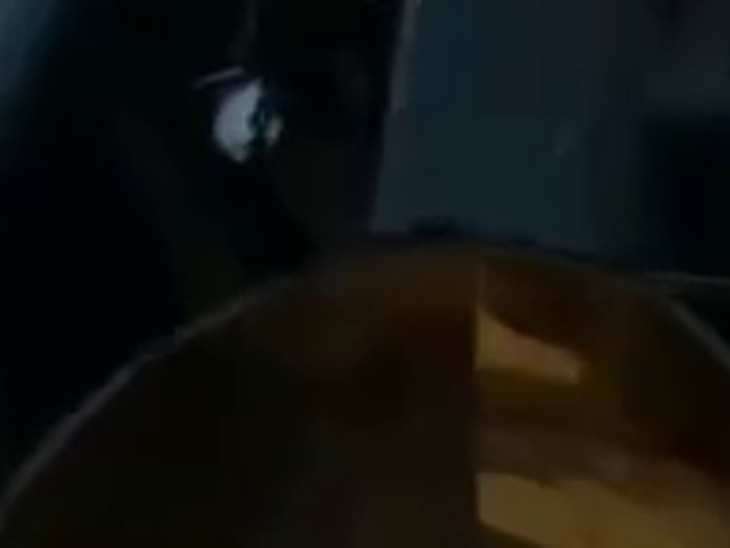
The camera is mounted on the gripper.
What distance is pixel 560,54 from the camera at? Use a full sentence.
From where the picture was taken, pixel 560,54 is about 14.7 cm away.
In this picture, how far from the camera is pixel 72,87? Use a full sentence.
The range from the camera to pixel 72,87 is 22.4 cm.
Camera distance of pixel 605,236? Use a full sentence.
The distance between the lens and pixel 605,236 is 14.7 cm.
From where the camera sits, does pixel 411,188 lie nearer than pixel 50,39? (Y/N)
Y
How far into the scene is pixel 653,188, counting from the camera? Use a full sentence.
Looking through the camera, pixel 653,188 is about 14.6 cm away.
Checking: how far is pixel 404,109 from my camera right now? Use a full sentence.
The z-distance from the camera to pixel 404,109 is 16.1 cm.
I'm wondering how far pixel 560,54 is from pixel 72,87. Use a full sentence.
distance from pixel 72,87 to pixel 560,54 is roughly 10.4 cm
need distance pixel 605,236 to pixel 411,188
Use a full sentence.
The vector from pixel 605,236 to pixel 411,188 has a length of 2.6 cm.
